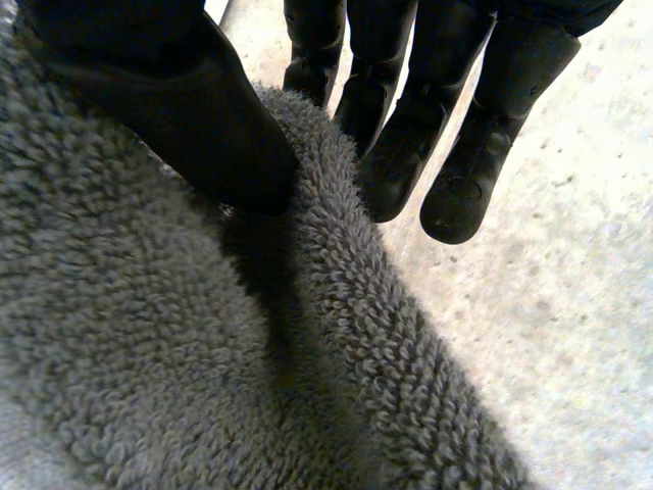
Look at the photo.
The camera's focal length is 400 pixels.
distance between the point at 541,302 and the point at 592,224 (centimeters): 11.9
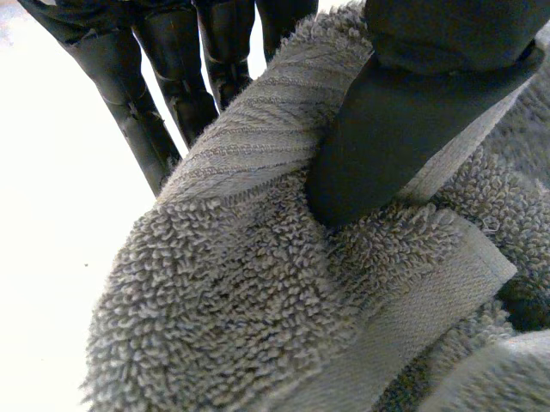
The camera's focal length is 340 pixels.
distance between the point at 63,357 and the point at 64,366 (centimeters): 1.4
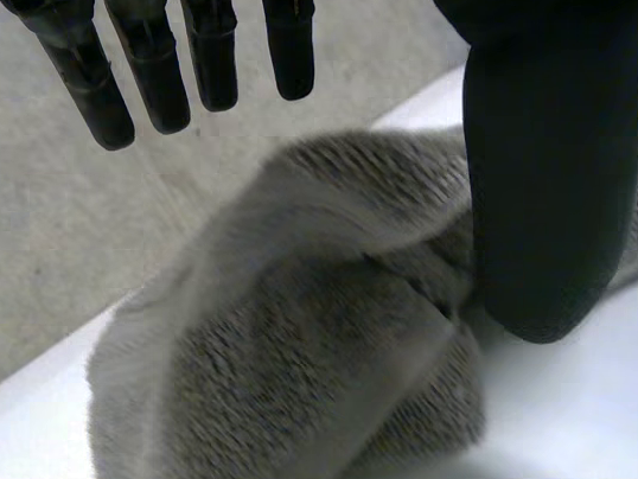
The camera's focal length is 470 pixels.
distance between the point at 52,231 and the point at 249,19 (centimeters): 46.3
